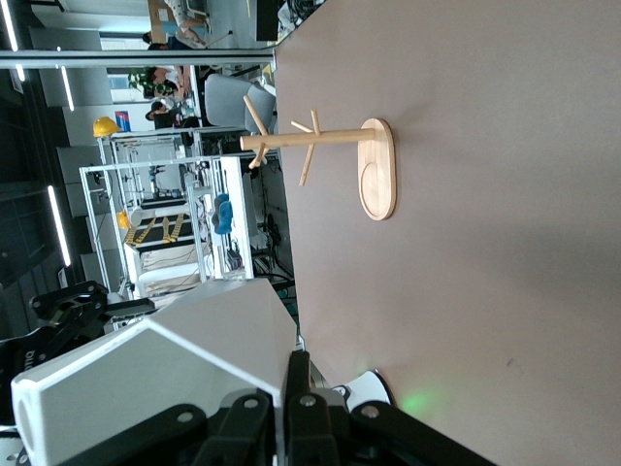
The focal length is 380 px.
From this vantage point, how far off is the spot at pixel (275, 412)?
approx. 12.3 centimeters
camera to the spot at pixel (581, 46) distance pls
approx. 39.9 centimeters
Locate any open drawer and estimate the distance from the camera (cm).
I can't see the open drawer here.
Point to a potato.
I'd need a view that shows the potato, and this one doesn't.
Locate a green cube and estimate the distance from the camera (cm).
There isn't a green cube in this view.
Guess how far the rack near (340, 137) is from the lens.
approx. 76.2 centimeters
